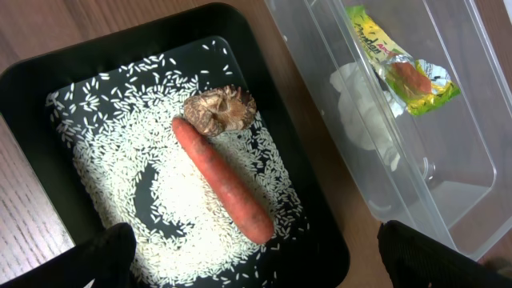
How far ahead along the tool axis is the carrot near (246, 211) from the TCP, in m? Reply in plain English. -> Looks like 0.104 m.
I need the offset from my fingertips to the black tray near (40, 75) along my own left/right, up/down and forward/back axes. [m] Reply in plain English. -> I'd say 0.159 m to the left, 0.035 m up and 0.121 m forward.
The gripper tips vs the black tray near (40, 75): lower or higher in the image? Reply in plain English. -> In the image, the gripper tips appear lower than the black tray near (40, 75).
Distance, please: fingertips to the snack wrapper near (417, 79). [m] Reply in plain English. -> It measures 0.217 m.
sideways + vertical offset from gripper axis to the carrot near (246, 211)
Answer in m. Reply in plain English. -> To line the gripper up with the carrot near (246, 211) in its own frame, it should move 0.009 m to the left and 0.077 m down.
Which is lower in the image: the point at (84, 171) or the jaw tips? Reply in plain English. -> The jaw tips are lower in the image.
